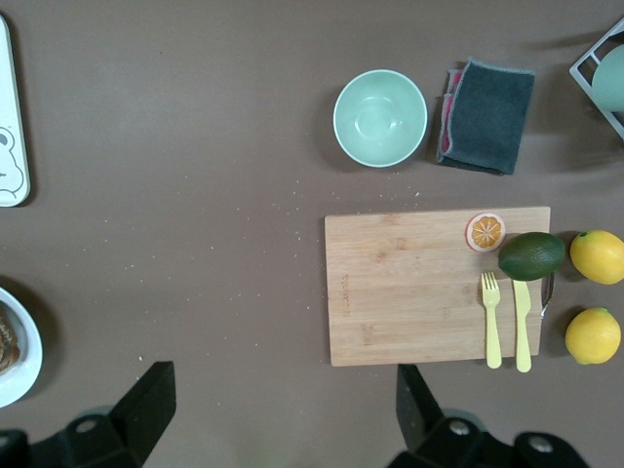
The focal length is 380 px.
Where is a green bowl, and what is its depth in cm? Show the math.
Position in the image: (380, 111)
Opposite edges: (380, 69), (380, 167)
Span in pixels = 167 − 69 = 98 px
True span ≈ 12.2 cm
Depth = focal length × true span / span in pixels = 380 × 12.2 / 98 = 47.3 cm
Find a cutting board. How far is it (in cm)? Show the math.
Position in the image: (404, 270)
Opposite edges: (436, 211), (443, 360)
Span in pixels = √((443 − 436)² + (360 − 211)²) = 149 px
True span ≈ 23.5 cm
Depth = focal length × true span / span in pixels = 380 × 23.5 / 149 = 59.9 cm
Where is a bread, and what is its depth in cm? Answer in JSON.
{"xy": [7, 335], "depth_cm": 55.7}
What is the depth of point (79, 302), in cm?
58.6
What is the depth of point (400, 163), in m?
0.544
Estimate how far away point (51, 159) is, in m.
0.543
